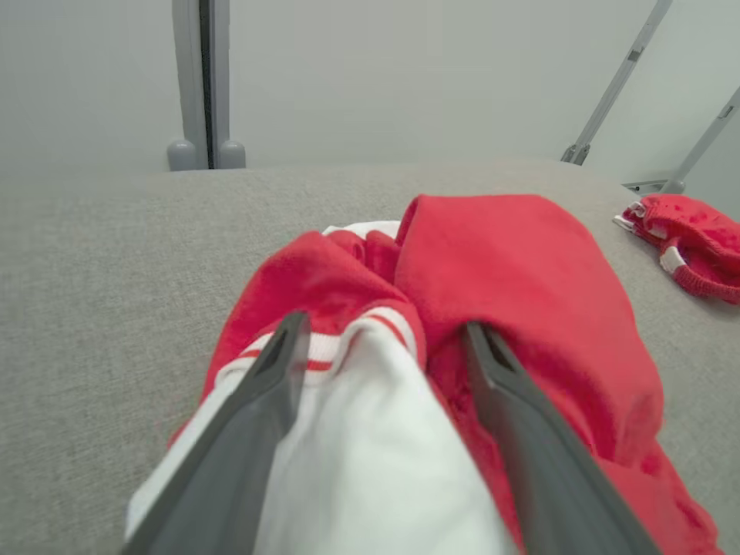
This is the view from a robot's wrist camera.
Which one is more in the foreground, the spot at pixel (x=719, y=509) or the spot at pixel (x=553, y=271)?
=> the spot at pixel (x=553, y=271)
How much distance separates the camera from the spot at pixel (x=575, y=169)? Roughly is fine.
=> around 522 mm
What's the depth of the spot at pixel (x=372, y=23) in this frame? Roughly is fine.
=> around 567 mm
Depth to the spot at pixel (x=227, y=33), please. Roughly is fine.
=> around 493 mm
